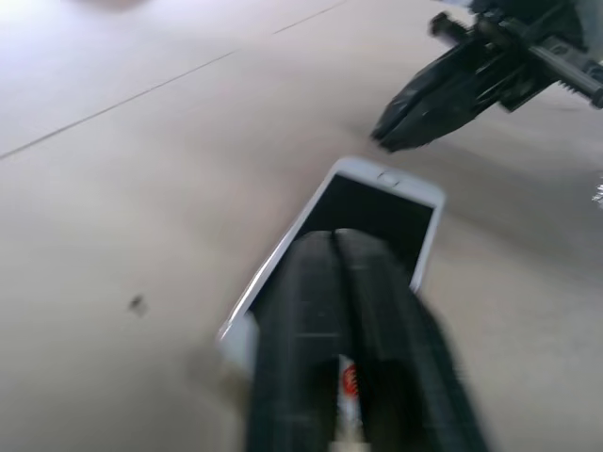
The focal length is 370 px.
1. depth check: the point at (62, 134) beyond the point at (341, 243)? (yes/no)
yes
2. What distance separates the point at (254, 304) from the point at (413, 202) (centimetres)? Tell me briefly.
approx 9.1 centimeters
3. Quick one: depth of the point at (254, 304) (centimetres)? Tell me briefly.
Looks like 13.2 centimeters.
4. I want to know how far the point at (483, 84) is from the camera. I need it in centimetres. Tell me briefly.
About 17.7 centimeters from the camera.
